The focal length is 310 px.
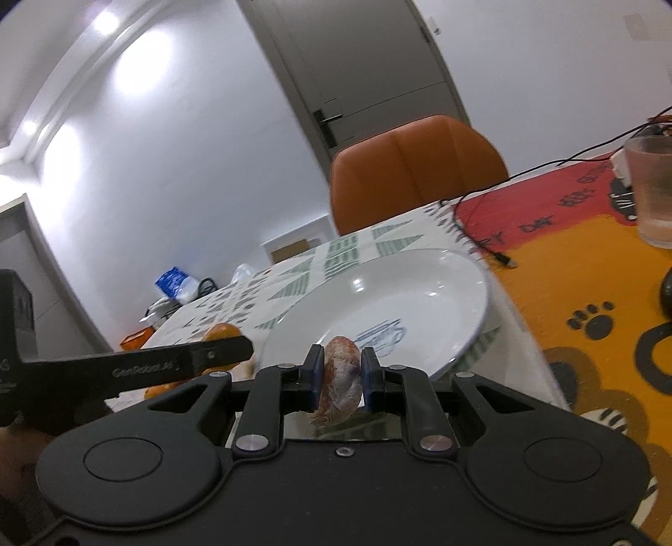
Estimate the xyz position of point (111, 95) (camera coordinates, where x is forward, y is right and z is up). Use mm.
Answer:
(1465, -1662, 1291)

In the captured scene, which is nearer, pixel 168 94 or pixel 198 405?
pixel 198 405

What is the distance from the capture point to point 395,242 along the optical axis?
469 millimetres

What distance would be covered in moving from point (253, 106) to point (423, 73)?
97.9cm

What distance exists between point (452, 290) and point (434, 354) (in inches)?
2.63

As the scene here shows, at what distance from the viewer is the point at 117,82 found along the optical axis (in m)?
1.426

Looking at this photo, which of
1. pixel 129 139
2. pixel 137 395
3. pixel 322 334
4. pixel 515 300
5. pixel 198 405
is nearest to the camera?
pixel 198 405

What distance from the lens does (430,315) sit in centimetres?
27.2

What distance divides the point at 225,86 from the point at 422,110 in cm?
114.8

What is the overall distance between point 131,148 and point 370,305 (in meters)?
2.190

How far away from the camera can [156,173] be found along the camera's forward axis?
1.726 m

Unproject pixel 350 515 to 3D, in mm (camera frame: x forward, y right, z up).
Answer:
(39, 1, -37)

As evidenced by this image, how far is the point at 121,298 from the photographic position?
216.7 cm

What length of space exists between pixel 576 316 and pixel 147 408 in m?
0.270

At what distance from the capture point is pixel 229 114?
5.153ft

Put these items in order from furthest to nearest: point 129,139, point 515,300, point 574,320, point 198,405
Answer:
1. point 129,139
2. point 515,300
3. point 574,320
4. point 198,405

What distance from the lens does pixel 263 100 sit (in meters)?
1.535

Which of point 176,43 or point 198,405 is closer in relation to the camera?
point 198,405

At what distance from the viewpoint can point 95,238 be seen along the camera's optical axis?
1.937 m

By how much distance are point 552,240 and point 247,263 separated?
189.1 centimetres

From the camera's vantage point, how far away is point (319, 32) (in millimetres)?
1348

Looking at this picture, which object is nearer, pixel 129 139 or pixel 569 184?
pixel 569 184

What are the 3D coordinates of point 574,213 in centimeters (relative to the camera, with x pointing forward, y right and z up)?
(32.2, 29.8, 8.3)
